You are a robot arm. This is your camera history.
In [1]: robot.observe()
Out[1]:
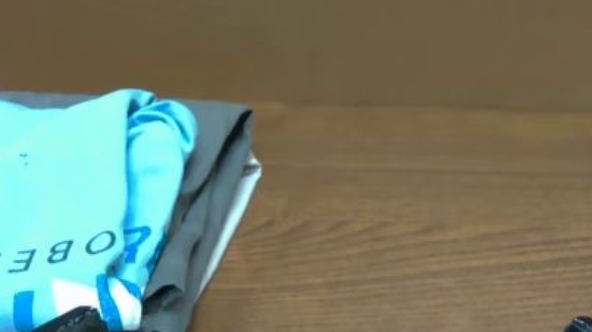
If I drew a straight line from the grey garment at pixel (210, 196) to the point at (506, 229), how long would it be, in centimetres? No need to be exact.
24 cm
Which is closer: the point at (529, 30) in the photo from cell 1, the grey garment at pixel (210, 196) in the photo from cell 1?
the grey garment at pixel (210, 196) in the photo from cell 1
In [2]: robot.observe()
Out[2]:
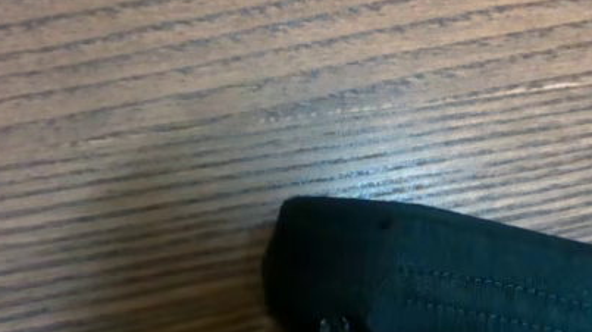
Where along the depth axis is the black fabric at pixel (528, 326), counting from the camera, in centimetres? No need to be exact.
10 cm
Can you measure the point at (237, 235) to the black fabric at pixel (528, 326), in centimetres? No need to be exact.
7 cm
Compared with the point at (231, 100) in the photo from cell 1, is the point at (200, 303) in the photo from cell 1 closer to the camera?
yes
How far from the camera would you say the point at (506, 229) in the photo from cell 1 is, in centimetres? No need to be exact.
39 cm
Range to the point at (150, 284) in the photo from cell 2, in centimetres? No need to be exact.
10 cm
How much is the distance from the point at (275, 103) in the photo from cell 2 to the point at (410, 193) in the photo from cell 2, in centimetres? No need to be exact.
4 cm
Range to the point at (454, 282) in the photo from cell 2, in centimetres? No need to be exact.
10 cm
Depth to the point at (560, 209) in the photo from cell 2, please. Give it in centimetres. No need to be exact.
11 cm
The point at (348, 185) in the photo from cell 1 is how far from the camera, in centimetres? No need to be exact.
45 cm
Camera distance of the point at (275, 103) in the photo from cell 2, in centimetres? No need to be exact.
11 cm
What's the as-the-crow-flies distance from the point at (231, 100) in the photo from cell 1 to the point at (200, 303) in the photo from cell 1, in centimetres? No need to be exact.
34 cm
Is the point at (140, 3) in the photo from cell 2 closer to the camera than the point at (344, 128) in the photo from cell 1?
yes
